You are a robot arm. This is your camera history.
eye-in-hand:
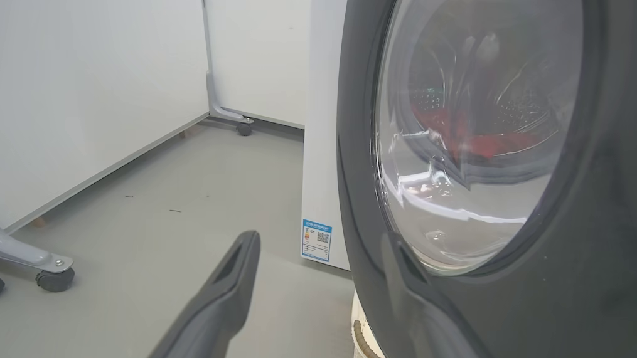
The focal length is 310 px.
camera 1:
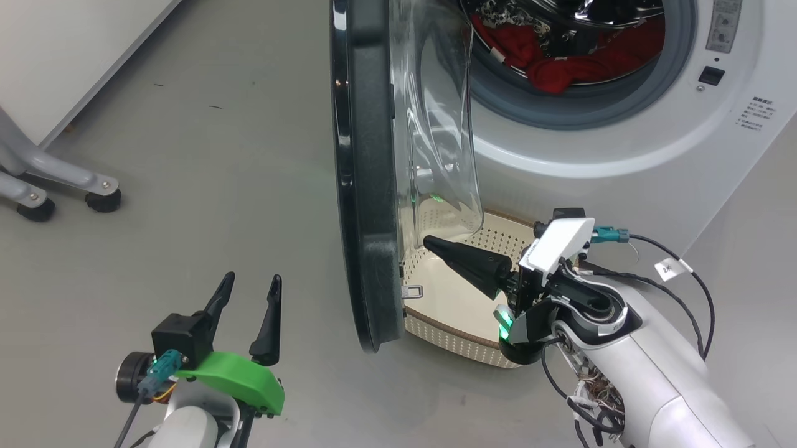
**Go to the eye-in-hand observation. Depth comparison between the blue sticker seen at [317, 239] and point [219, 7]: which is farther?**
Point [219, 7]

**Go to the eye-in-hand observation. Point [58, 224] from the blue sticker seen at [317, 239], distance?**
0.699 m

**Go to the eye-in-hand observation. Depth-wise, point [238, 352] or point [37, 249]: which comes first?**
Point [238, 352]

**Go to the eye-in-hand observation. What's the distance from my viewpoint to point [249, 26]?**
1.169 m

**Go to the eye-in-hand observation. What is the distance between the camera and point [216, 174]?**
1.057 m

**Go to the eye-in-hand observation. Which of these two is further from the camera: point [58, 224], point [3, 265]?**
Point [58, 224]

